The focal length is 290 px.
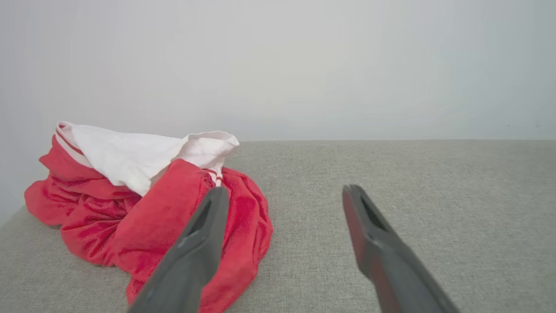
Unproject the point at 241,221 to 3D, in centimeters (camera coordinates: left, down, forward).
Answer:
(3.4, 5.9, 26.4)

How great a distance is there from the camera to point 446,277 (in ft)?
0.764

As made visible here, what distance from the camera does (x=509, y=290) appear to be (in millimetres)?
219

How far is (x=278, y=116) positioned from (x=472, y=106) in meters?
0.382

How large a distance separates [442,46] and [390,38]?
0.097m

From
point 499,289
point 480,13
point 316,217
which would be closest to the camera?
point 499,289

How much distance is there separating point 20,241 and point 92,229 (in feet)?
0.381

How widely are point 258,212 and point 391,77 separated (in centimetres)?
39.8

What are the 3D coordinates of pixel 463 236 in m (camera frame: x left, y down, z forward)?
(-0.177, 0.076, 0.269)

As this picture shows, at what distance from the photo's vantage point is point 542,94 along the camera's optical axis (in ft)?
1.748

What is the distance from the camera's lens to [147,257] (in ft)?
0.797

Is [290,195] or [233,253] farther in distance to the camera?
[290,195]

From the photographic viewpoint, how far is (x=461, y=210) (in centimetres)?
29.8

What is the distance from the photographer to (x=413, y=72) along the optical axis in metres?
0.518

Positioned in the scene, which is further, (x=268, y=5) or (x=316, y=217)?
(x=268, y=5)

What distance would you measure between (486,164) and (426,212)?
0.484 ft

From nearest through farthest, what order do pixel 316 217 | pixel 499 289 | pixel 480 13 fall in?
pixel 499 289
pixel 316 217
pixel 480 13

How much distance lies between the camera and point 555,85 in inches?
20.57

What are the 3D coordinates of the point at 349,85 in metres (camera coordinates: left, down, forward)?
(-0.133, -0.133, 0.535)

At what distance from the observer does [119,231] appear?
230mm

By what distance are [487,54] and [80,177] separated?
644mm

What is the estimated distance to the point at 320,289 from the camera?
0.769 ft

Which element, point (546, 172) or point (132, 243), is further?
point (546, 172)
